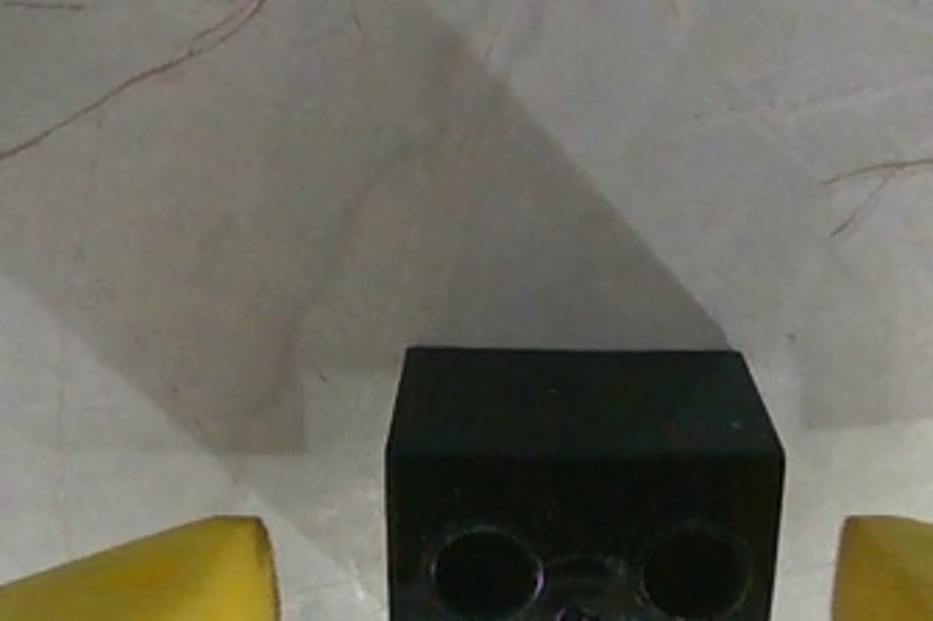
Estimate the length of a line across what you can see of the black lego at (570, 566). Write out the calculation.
Real size: about 3.1 cm
Edges: (385, 566), (775, 566)
Size in pixels = 775 - 385 = 390 px
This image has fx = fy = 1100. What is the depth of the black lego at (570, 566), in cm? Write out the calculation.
Distance = focal length * real size / size in pixels = 1100 * 3.1 / 390 = 8.7 cm
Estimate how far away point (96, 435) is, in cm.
10.5
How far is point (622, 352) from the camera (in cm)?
10.4
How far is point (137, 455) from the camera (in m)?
0.105
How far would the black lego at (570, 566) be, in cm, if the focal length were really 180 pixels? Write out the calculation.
Distance = focal length * real size / size in pixels = 180 * 3.1 / 390 = 1.4 cm
